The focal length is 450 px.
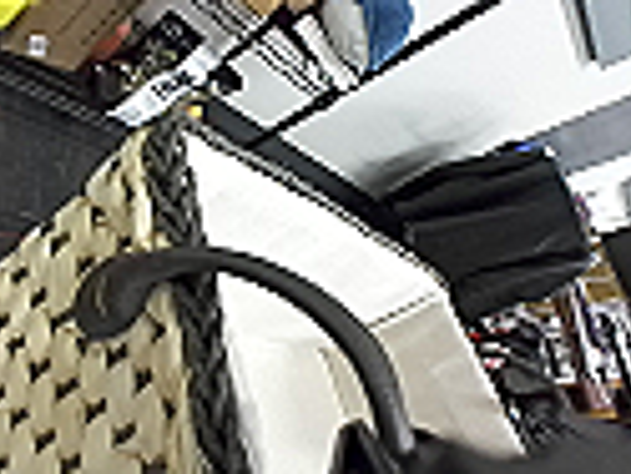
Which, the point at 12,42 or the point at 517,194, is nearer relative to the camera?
the point at 12,42

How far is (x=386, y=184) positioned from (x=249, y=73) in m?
0.94

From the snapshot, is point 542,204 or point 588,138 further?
point 588,138

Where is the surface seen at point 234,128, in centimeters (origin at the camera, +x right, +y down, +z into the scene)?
(-28.0, -37.4, 156.2)

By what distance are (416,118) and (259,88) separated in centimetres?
61.6

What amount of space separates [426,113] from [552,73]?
426 millimetres

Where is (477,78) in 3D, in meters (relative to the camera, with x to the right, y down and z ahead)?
(0.549, -0.543, 1.589)

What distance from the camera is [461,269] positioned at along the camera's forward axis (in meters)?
1.58

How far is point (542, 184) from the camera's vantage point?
5.064 feet

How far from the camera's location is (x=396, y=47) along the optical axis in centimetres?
84.2

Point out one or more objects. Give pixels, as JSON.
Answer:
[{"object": "dark handle", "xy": [259, 274]}]

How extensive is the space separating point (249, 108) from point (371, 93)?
42.9 cm

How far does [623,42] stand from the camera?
4.728 feet

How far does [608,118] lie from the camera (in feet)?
6.15

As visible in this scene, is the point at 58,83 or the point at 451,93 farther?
the point at 451,93

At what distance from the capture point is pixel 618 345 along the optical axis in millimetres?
2427

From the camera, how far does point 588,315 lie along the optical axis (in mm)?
1939

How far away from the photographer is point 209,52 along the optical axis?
0.89 meters
